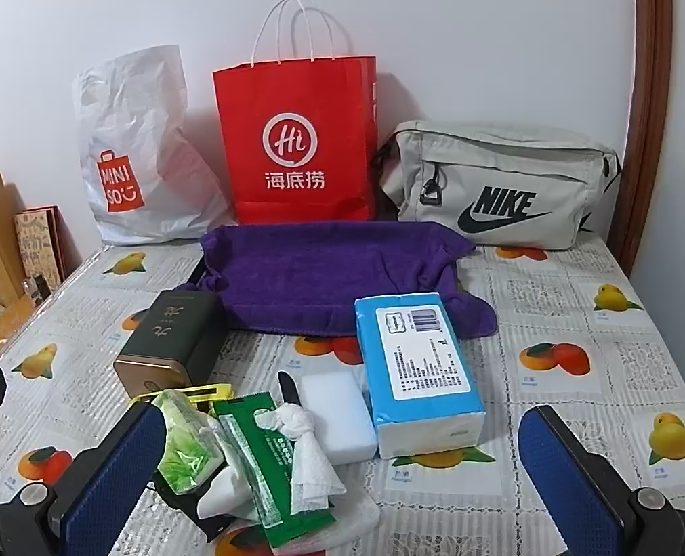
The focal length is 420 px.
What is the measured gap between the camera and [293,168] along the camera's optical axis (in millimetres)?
622

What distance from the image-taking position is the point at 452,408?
0.305m

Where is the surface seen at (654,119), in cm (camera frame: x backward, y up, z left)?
(-54.6, 28.3, -54.8)

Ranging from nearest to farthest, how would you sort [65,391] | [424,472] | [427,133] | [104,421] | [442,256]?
[424,472], [104,421], [65,391], [442,256], [427,133]

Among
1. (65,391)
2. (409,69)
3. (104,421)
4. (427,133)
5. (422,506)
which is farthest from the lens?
(409,69)

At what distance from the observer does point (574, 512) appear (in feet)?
0.235

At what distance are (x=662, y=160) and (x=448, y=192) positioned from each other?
0.426 m

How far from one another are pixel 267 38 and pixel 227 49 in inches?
3.04

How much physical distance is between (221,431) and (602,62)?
2.594ft

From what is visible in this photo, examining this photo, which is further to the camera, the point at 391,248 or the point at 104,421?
the point at 391,248

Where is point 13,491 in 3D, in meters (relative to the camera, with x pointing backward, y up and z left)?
(-0.277, -0.210, 0.328)

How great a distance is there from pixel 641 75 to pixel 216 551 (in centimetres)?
88.6

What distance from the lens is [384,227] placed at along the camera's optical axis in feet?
2.008

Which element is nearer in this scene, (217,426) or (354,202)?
(217,426)

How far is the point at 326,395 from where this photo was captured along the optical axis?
34.8 centimetres

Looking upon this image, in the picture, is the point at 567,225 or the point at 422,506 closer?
the point at 422,506

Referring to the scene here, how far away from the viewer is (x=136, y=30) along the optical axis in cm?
62.5

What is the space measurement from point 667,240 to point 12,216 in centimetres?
148.5

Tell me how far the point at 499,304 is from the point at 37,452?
1.848ft

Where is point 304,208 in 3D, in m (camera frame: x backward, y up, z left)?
(-0.655, 0.111, 0.060)

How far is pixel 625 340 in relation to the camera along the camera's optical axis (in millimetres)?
421

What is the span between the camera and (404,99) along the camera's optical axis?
2.166 ft

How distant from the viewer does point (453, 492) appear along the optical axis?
296 millimetres
